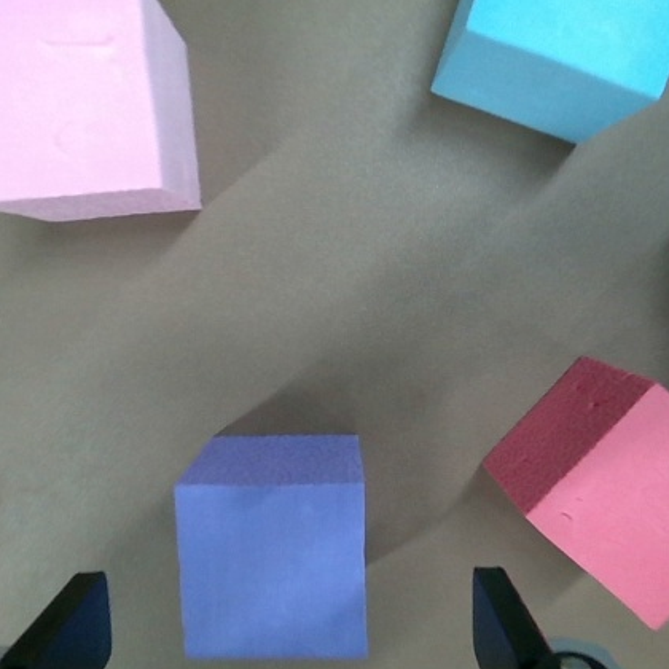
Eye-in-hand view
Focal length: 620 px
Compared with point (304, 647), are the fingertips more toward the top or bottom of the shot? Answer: The fingertips are closer to the top edge than point (304, 647).
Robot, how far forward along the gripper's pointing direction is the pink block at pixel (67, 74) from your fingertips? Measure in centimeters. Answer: I'd say 3.1 cm.
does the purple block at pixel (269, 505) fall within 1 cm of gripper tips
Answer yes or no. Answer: No.
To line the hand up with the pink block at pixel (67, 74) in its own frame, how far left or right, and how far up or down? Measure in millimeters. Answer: Move the gripper 66 mm to the left and 139 mm up.
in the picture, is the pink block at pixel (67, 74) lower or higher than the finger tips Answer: The pink block at pixel (67, 74) is higher in the picture.
